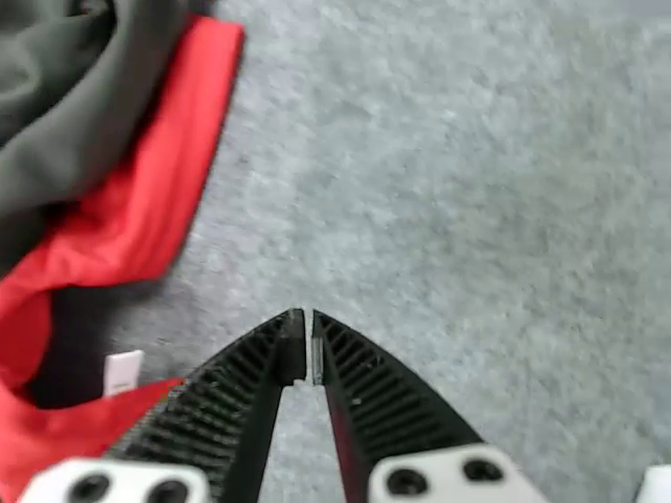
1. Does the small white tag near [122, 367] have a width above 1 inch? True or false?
False
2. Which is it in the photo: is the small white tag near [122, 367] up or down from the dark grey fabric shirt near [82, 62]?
Down
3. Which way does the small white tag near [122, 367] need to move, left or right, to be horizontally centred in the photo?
Right
